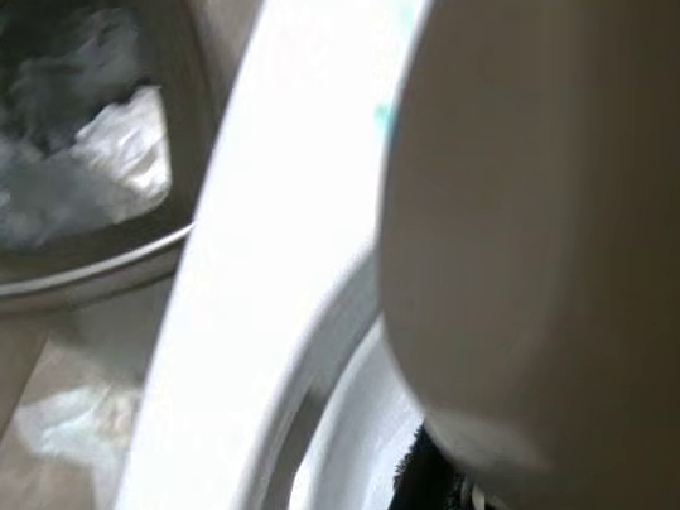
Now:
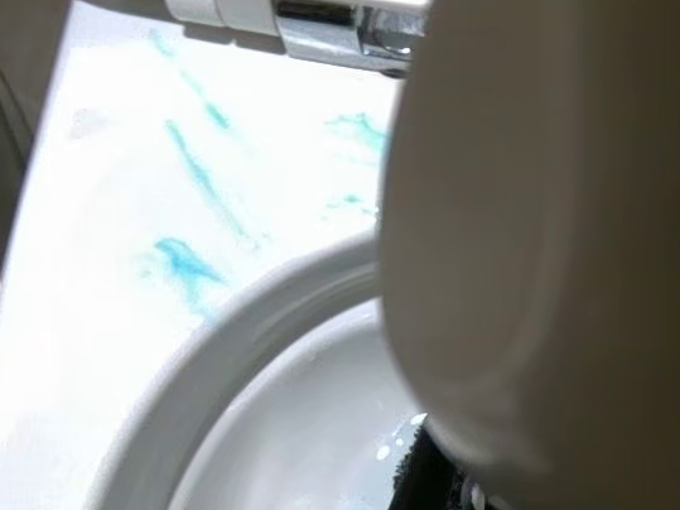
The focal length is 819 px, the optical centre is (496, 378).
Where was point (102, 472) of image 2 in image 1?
[301, 327]
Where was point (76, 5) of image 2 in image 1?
out of view
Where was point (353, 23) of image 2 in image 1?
out of view
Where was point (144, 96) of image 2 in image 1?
out of view
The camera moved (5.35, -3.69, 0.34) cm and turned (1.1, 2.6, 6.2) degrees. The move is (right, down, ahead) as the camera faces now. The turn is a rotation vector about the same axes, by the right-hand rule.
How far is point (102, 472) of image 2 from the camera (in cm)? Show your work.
In image 1: (301, 327)
Lens distortion: small
Without the rotation = (301, 327) rotated by (-1.1, -2.6, -6.2) degrees = (258, 366)
Parallax in x = 258 - 102 = 156 px
Pixels from centre = 258 - 496 = -238 px
Depth = (focal length * move right - pixels from centre * move ahead) / parallax = (819 * 5.35 - (-238) * 0.34) / 156 = (4381.65 - (-80.92)) / 156 = 4462.57 / 156 = 28.6 cm
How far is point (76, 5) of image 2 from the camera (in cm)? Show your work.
In image 1: out of view, so can't triangulate
Depth by eye ~ 31.6 cm
